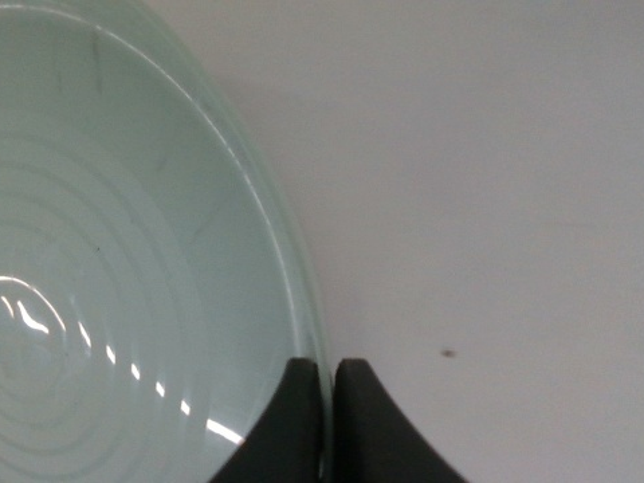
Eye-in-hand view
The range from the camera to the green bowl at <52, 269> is 13.1 centimeters.
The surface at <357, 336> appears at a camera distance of 20.8 centimeters.
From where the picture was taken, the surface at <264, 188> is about 21.2 centimeters away.
